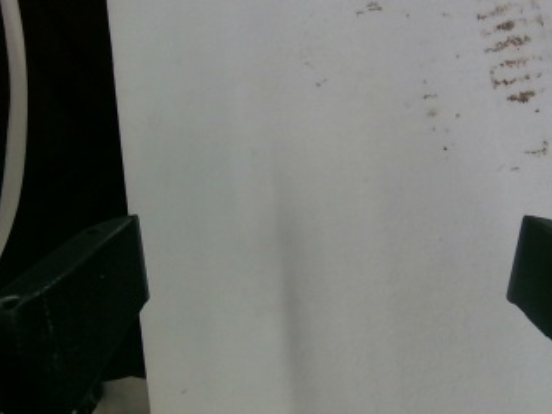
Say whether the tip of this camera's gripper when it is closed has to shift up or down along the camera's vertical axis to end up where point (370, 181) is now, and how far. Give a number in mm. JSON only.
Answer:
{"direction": "up", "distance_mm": 23}

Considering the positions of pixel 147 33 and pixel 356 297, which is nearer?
pixel 356 297

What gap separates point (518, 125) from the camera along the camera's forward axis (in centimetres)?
21.1

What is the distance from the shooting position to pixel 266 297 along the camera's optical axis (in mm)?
209

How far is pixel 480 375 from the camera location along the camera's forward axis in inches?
7.77

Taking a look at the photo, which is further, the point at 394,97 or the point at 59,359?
the point at 394,97

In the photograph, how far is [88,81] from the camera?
12.19 inches

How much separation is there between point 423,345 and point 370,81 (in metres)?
0.15

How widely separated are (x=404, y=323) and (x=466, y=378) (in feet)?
0.14

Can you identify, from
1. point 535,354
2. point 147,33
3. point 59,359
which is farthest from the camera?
point 147,33

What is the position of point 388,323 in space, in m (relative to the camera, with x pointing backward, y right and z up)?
(-0.203, 0.062, -0.064)

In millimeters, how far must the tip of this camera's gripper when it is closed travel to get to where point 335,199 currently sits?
104

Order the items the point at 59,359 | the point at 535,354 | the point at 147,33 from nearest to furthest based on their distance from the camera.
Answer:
the point at 59,359, the point at 535,354, the point at 147,33

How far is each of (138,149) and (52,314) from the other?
17.6 centimetres

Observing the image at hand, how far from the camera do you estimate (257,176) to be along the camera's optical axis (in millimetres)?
217

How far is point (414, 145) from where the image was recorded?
213mm

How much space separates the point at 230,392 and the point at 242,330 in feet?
0.11

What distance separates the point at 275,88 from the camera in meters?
0.22

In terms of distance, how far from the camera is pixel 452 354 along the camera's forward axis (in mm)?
199

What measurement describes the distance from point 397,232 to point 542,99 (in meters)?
0.12

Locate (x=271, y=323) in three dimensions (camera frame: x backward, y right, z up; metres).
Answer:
(-0.207, -0.002, -0.064)

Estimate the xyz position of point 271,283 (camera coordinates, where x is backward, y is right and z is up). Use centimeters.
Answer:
(-20.9, -0.2, -4.3)

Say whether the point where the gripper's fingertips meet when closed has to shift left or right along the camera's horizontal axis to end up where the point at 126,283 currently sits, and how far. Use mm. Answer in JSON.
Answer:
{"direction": "left", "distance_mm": 46}

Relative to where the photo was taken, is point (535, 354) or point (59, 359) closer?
point (59, 359)

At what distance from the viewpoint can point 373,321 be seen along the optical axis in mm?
204

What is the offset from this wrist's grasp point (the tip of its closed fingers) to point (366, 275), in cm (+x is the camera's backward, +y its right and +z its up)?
(-9.5, 3.7, -2.9)

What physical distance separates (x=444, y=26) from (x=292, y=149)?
11.8 centimetres
